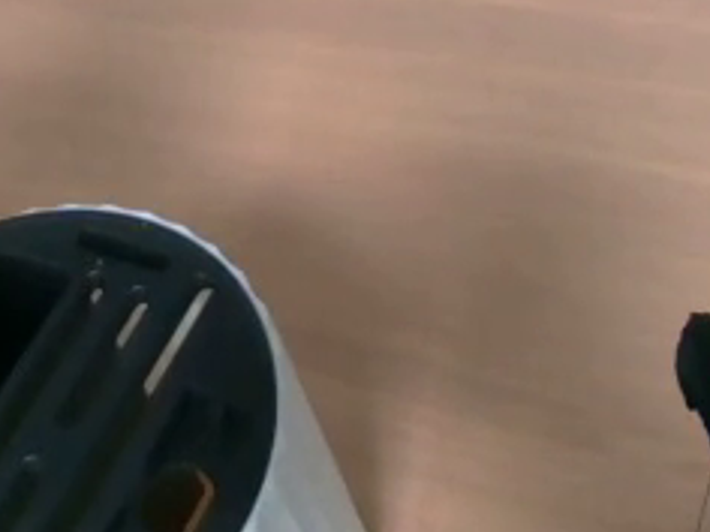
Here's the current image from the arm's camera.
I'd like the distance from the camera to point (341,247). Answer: ~52.2 centimeters.
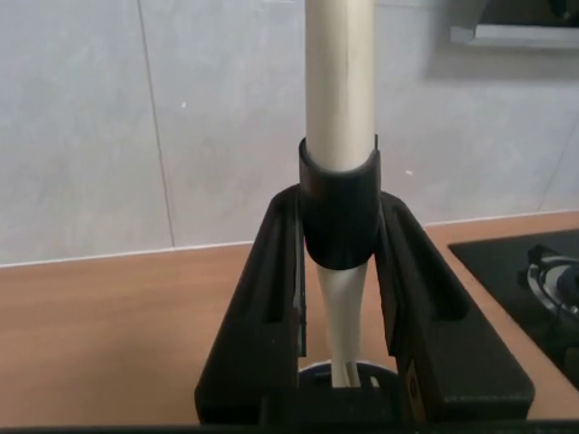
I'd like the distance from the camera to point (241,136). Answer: ~64.3 centimeters.
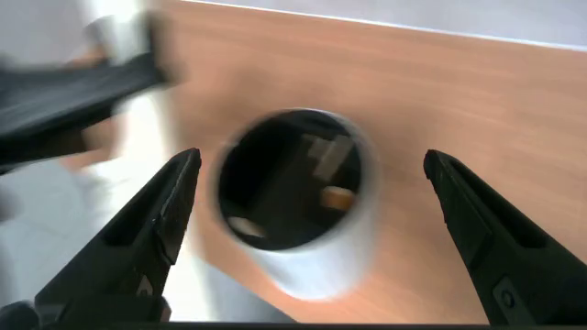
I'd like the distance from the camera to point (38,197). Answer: ~103.4 centimeters.
